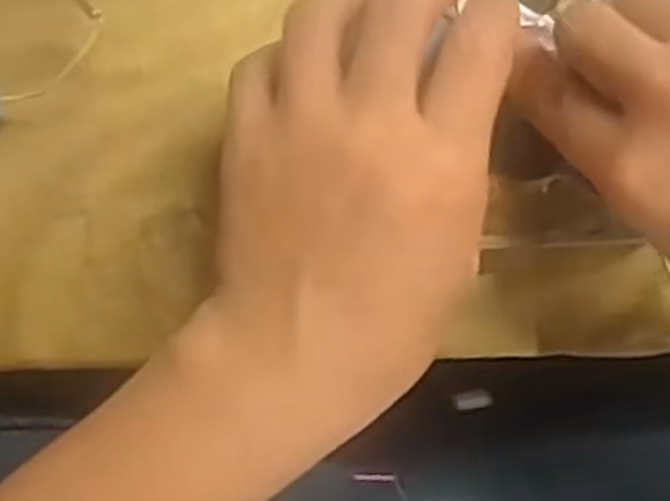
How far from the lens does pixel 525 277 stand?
0.33 m

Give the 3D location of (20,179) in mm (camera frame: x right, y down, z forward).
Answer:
(-112, -25, 317)

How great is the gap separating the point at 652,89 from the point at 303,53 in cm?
8.7

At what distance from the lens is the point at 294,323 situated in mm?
236

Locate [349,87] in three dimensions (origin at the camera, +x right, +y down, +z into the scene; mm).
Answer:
(4, -42, 236)

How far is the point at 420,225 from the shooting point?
0.766 ft

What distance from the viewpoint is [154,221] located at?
1.062ft

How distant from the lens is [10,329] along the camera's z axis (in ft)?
1.06

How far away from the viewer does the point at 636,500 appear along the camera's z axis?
0.44 metres

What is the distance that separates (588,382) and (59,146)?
0.876ft

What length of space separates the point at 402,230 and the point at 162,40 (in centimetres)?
13.6

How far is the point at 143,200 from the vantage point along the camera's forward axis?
0.32m

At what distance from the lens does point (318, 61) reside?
0.24 m

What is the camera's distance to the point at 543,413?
1.483 ft

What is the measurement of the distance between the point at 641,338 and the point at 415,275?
128 millimetres

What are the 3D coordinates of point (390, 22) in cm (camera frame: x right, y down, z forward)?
(1.5, -6.1, 24.1)
